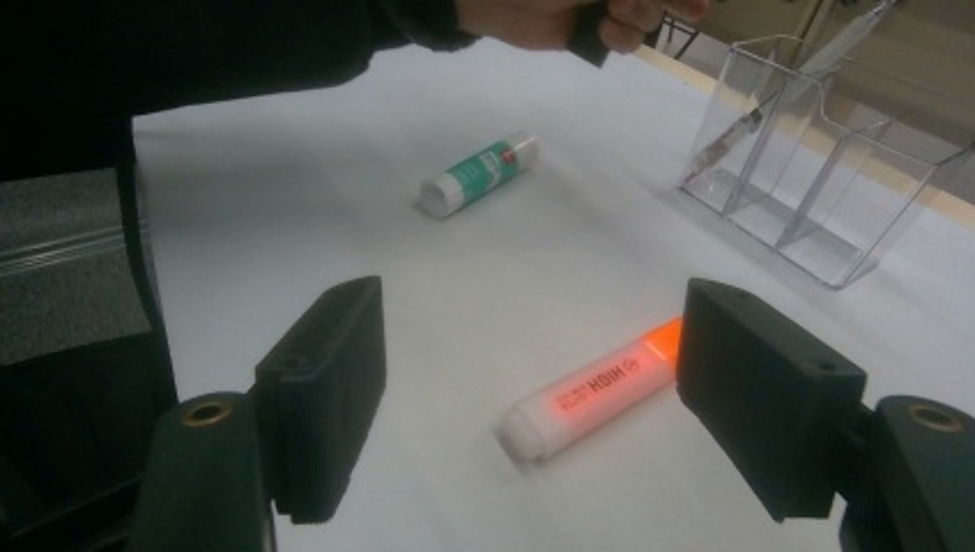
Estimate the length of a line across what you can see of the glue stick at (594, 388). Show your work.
Actual size ~ 2.4 cm
Edges: (583, 368), (611, 418)
Apparent size = sqrt((611 - 583)**2 + (418 - 368)**2) = 57 px
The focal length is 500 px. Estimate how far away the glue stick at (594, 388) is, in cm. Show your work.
Distance from the camera = focal length * actual size / apparent size = 500 * 2.4 / 57 = 21.1 cm
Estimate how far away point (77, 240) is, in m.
1.227
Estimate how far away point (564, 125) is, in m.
0.424
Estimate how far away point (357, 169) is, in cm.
34.7
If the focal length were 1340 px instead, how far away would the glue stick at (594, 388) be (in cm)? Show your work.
Distance from the camera = focal length * actual size / apparent size = 1340 * 2.4 / 57 = 56.4 cm
